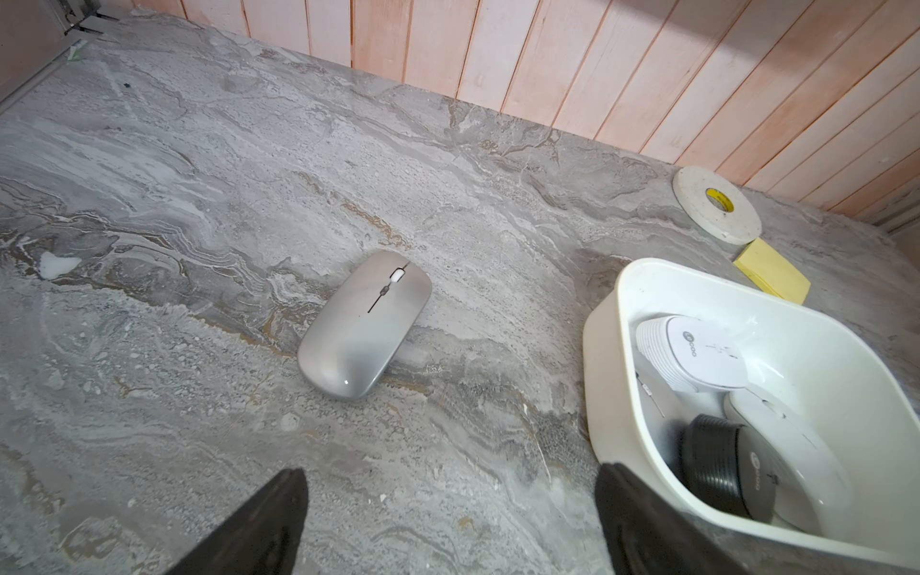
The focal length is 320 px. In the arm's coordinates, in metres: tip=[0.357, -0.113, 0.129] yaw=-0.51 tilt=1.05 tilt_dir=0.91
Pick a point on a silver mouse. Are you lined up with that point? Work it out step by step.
Silver mouse: pixel (359, 328)
Spot straight below the gripper: (404, 493)
Error right in the picture ~ -0.038 m
Error up in the picture ~ 0.085 m
Picture right, in the arm's axes = (cos(yaw), sin(yaw)) = (cos(-0.51), sin(-0.51)) = (0.873, -0.488)
Picture up, in the arm's axes = (-sin(yaw), cos(yaw)) = (0.488, 0.873)
Move = error right * picture right + error up * picture up = -0.038 * (0.873, -0.488) + 0.085 * (0.488, 0.873) = (0.008, 0.093) m
Goal = tip + move = (0.357, -0.113) + (0.008, 0.093) = (0.365, -0.020) m
Distance to move = sqrt(0.008**2 + 0.093**2) = 0.093 m
Lined up (within 0.02 m)? 0.093 >= 0.02, so no
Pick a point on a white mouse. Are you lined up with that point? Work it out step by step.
White mouse: pixel (812, 480)
Spot straight below the gripper: (404, 493)
Error right in the picture ~ 0.282 m
Error up in the picture ~ 0.006 m
Picture right, in the arm's axes = (cos(yaw), sin(yaw)) = (cos(-0.51), sin(-0.51)) = (0.873, -0.488)
Picture up, in the arm's axes = (-sin(yaw), cos(yaw)) = (0.488, 0.873)
Move = error right * picture right + error up * picture up = 0.282 * (0.873, -0.488) + 0.006 * (0.488, 0.873) = (0.249, -0.132) m
Goal = tip + move = (0.357, -0.113) + (0.249, -0.132) = (0.606, -0.245) m
Distance to move = sqrt(0.249**2 + (-0.132)**2) = 0.282 m
Lined up (within 0.02 m)? 0.282 >= 0.02, so no
